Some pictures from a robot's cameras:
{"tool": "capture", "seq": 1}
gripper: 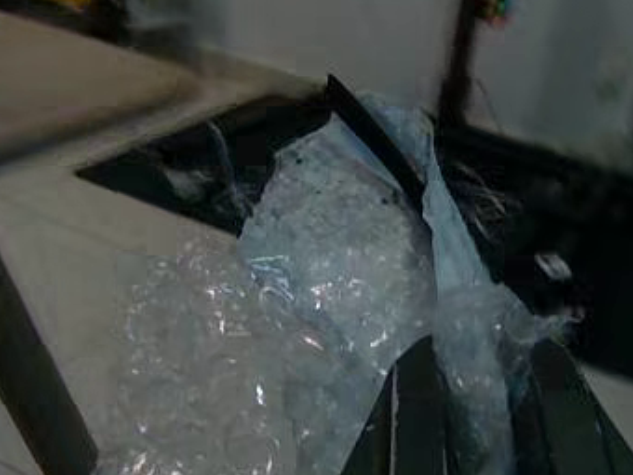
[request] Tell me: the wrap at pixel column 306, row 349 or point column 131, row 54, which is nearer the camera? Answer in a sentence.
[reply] That's the wrap at pixel column 306, row 349.
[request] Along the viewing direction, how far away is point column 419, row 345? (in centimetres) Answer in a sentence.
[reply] That's 8.7cm.
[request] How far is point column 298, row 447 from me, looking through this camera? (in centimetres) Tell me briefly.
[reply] 11.9cm from the camera.
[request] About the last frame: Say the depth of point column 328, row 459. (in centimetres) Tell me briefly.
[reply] Close to 11.4cm.
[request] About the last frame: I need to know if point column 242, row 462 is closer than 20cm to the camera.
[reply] yes
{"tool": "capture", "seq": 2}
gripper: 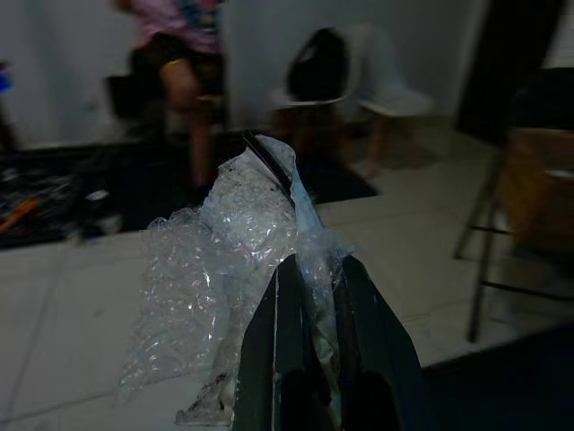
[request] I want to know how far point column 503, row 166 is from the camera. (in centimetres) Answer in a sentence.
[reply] It's about 97.9cm away.
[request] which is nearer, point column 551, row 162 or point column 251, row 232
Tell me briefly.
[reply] Point column 251, row 232, by the look of it.
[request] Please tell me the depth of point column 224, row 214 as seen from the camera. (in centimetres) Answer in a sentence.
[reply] Point column 224, row 214 sits about 14.6cm away.
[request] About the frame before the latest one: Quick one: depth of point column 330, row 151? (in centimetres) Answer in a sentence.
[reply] It's about 14.5cm away.
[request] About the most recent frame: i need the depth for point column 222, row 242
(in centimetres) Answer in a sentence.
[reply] I'd say 14.1cm.
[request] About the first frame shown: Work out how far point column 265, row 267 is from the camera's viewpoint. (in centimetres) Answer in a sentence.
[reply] Its depth is about 14.1cm.
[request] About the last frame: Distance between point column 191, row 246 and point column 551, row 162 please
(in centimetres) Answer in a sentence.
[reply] I'd say 108.9cm.
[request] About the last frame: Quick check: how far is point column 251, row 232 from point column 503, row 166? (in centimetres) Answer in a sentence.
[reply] I get 103.6cm.
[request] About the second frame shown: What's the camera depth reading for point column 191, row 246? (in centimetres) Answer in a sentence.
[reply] Its depth is about 14.8cm.
